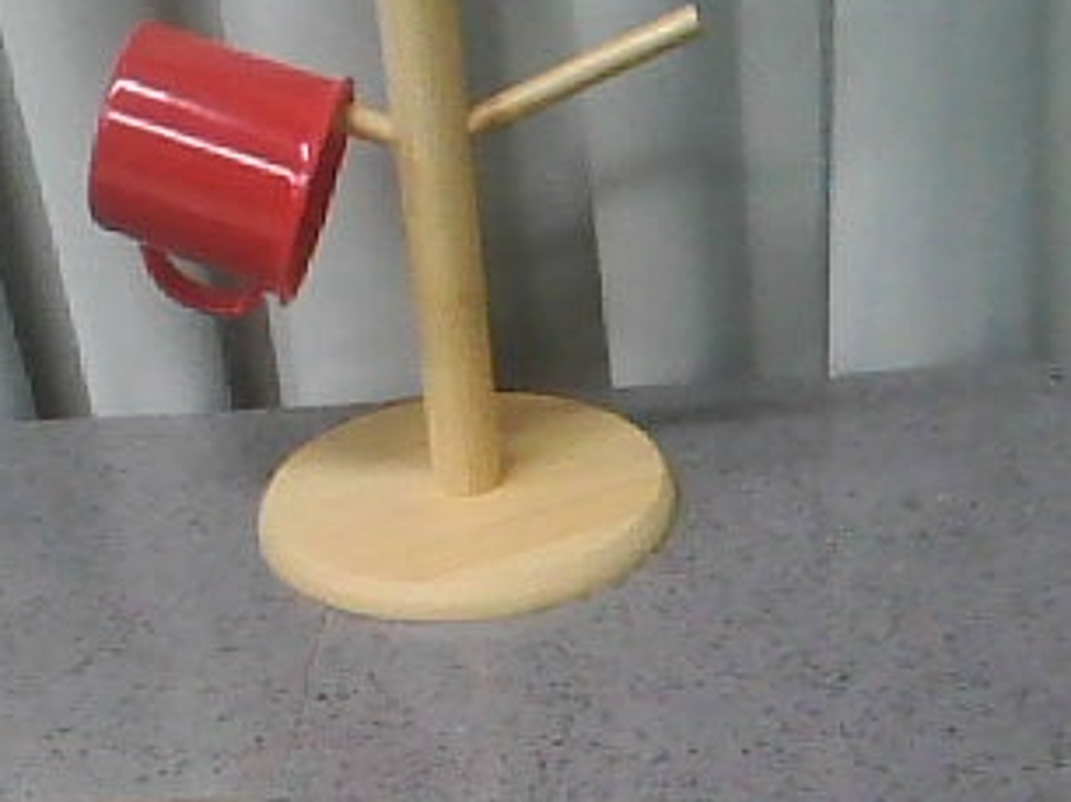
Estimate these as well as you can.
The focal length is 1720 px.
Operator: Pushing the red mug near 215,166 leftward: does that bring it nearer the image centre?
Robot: No.
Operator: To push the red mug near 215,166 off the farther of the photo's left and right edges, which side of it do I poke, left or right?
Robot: Left.
